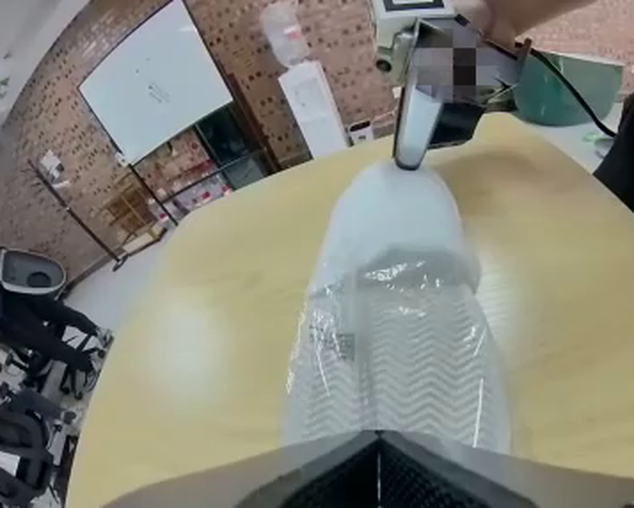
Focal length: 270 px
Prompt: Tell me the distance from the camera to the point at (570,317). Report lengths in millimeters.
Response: 109 mm.

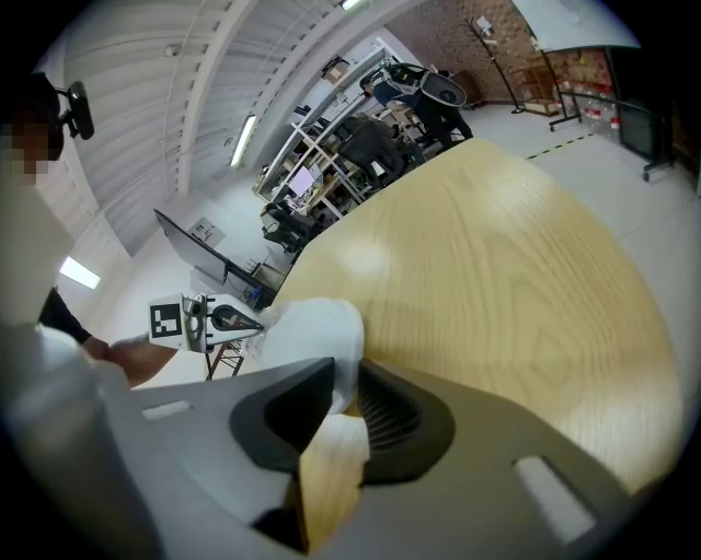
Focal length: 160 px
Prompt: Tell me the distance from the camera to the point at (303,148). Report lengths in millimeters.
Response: 2947 mm.

